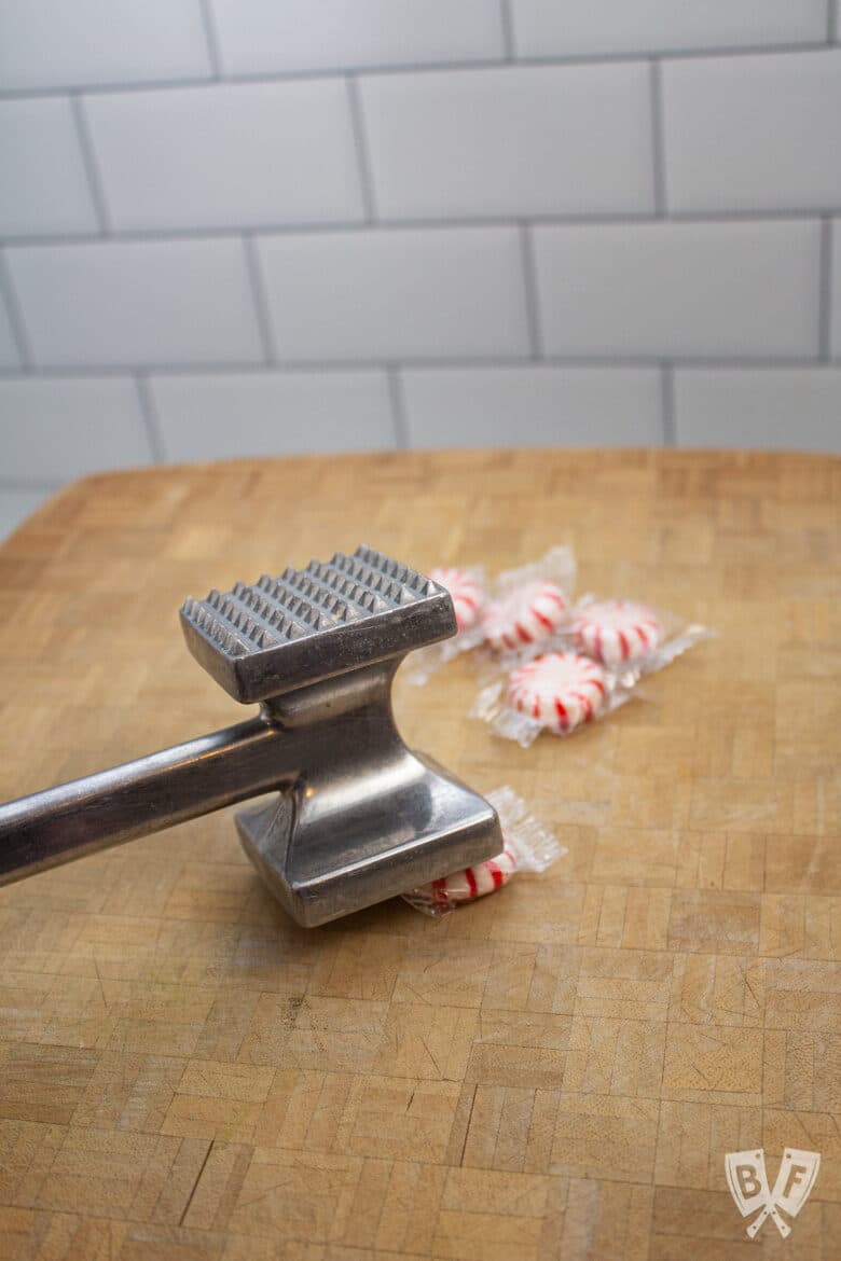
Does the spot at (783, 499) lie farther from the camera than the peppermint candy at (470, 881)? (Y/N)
Y
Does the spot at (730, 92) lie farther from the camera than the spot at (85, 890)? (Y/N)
Y
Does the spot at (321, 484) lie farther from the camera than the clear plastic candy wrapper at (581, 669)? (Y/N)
Y
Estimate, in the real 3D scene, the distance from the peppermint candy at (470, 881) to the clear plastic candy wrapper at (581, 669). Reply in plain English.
It's about 0.073 meters.
